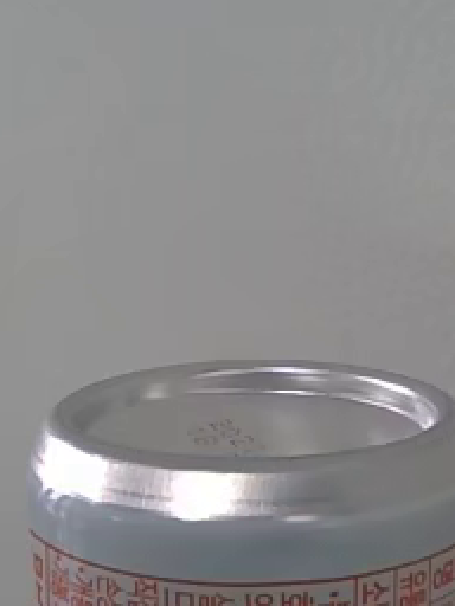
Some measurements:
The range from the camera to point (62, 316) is 240 millimeters.
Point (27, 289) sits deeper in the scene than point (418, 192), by 82 millimeters.
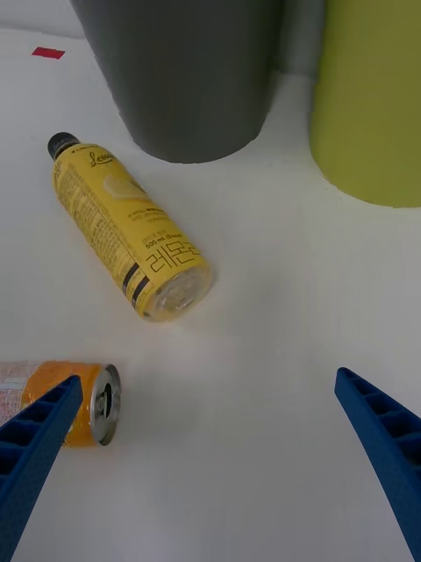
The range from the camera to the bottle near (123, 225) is 243 millimeters.
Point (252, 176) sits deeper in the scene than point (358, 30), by 126 millimeters.
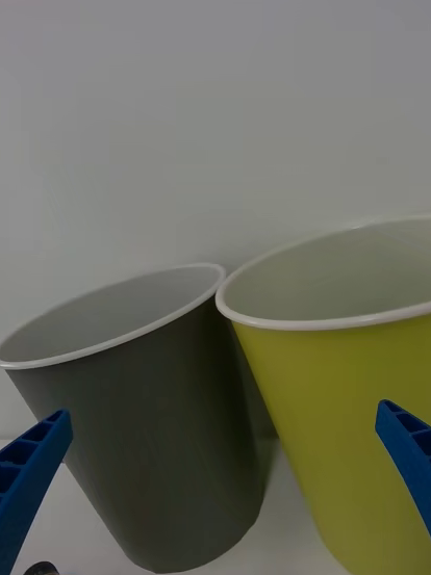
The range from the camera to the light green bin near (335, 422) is 233 millimeters.
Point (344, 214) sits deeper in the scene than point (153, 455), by 67 millimeters.
